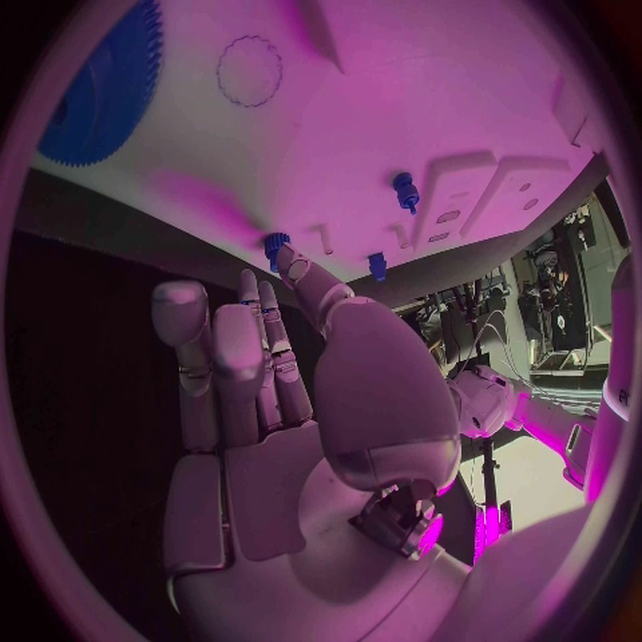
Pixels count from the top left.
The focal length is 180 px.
The point at (356, 272) is at a depth of 251 mm.
In this image, the depth of the point at (289, 201) is roughly 105 mm.
The point at (300, 157) sits 77 mm from the camera.
The photo places the point at (459, 191) at a depth of 97 mm.
Along the depth axis, the point at (341, 244) lies beyond the point at (302, 225) by 39 mm.
The camera sees the point at (420, 237) at a depth of 160 mm.
A straight line from the point at (341, 244) to the point at (420, 237) would be 84 mm long.
